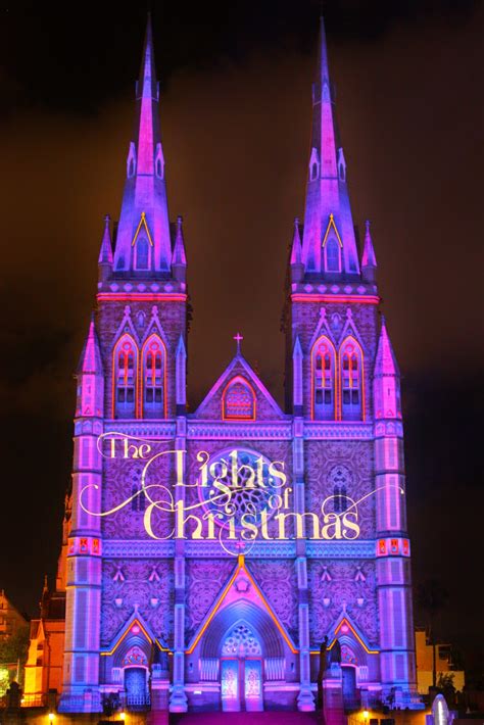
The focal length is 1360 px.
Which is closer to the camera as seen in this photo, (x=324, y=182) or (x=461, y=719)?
(x=461, y=719)

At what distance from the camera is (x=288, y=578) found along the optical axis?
5922cm

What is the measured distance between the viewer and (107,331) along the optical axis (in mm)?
61719

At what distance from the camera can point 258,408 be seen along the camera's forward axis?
61281 mm

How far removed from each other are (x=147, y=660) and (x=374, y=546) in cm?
1095

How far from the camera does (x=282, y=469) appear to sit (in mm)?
60719

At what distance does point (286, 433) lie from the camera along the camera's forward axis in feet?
200

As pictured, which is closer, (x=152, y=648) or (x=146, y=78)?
(x=152, y=648)

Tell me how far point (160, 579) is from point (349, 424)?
35.6ft

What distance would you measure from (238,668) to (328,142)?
25569 mm

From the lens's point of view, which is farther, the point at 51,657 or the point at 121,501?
the point at 51,657

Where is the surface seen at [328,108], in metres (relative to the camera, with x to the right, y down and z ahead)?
(4.23, -12.45, 66.94)

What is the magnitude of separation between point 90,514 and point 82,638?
17.4ft

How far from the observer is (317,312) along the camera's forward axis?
62656 millimetres

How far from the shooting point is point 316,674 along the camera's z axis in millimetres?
58125

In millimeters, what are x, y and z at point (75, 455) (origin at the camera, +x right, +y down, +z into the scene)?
(-7333, 4104, 59906)

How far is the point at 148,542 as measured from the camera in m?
59.1

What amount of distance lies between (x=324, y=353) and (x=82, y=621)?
16125mm

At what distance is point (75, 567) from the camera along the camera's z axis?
58062 millimetres

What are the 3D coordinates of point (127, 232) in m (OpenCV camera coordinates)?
(-5.40, -6.12, 64.12)

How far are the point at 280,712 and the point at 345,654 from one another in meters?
3.91
